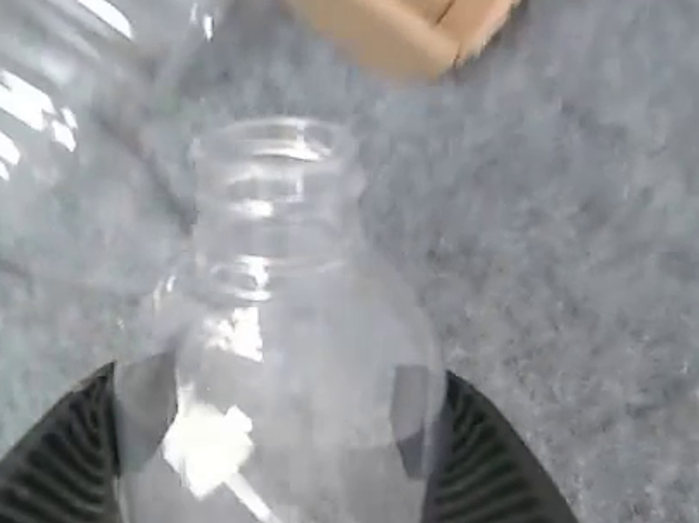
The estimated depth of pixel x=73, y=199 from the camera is 22cm.
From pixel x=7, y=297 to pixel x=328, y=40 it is 12cm.
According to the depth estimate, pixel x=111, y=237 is 22cm from the camera.
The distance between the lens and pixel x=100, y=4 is 22cm.
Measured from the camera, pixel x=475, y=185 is 24cm away.
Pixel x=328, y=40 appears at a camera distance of 23cm.
